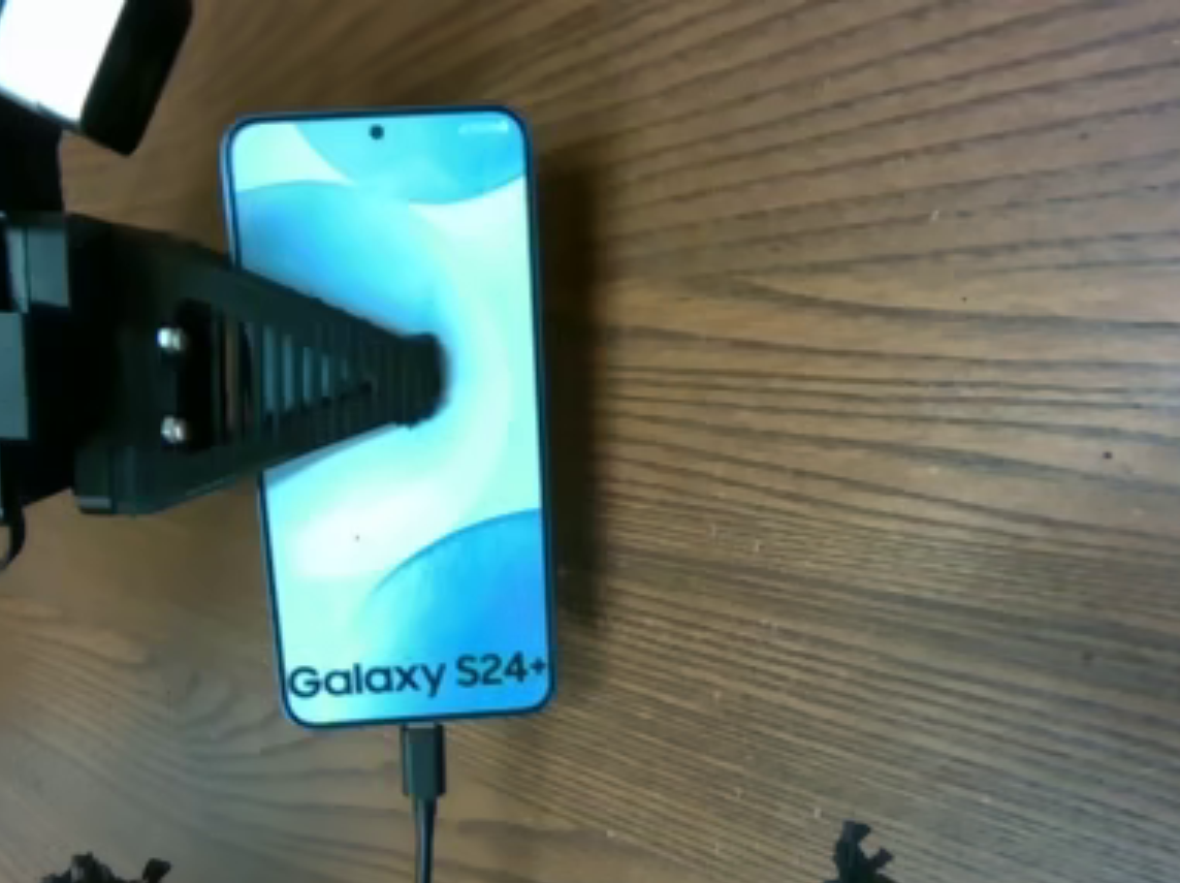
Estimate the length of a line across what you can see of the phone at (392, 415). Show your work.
True size ≈ 15.3 cm
Endpoints: (374, 112), (411, 718)
Size in the image = √((411 − 374)² + (718 − 112)²) = 607 px
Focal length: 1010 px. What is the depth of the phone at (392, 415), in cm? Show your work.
Depth = focal length × true size / size in the image = 1010 × 15.3 / 607 = 25.5 cm
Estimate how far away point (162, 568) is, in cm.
46.0
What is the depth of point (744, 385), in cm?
25.6
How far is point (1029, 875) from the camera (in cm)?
22.5
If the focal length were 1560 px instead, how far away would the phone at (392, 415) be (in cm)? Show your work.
Depth = focal length × true size / size in the image = 1560 × 15.3 / 607 = 39.3 cm
